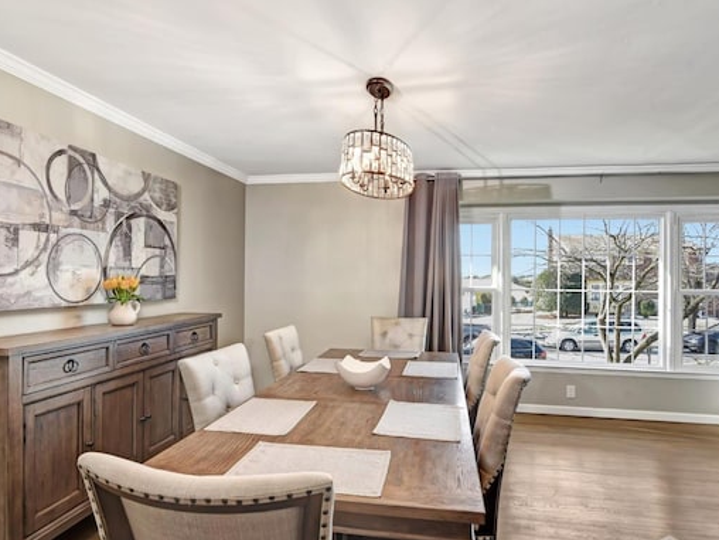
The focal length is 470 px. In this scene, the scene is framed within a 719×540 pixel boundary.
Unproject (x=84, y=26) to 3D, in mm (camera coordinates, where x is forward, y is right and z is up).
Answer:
(1972, -1152, 1017)

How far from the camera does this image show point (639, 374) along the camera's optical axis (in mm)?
4373

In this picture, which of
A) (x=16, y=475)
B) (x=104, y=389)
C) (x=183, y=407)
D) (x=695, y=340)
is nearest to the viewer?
(x=16, y=475)

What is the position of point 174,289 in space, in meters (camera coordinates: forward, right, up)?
(3.60, -1.42, -0.15)

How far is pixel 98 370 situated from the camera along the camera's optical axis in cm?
234

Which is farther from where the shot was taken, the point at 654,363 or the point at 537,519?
the point at 654,363

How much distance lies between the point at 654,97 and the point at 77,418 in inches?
136

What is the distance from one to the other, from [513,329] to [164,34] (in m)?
3.89

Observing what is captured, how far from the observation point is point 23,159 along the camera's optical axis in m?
2.30

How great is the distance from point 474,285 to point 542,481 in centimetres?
210

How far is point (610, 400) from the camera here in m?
4.41

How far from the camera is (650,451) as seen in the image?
355 cm

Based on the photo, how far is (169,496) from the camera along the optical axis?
0.83 m

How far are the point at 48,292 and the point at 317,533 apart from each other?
223 cm

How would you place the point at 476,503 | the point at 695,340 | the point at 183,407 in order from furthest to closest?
the point at 695,340, the point at 183,407, the point at 476,503

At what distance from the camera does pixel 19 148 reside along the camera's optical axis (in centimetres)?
228

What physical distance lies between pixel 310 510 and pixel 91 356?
1889mm

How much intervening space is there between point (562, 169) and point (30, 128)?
4.07 metres

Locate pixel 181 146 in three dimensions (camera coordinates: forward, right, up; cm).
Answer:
(371, -140, 97)

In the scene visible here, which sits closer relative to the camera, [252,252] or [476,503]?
[476,503]

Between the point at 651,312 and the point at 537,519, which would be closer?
the point at 537,519

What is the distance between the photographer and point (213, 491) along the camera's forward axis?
81 centimetres

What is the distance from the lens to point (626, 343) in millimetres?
4494
